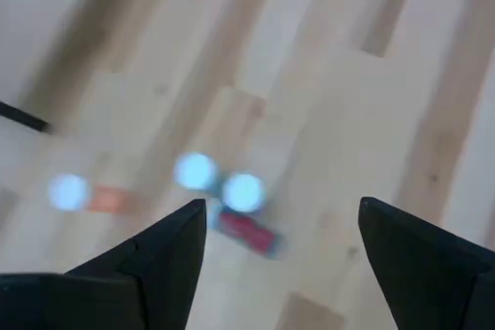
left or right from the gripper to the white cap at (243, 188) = Left
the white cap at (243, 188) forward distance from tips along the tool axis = 10.1 centimetres
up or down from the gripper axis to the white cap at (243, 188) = Down
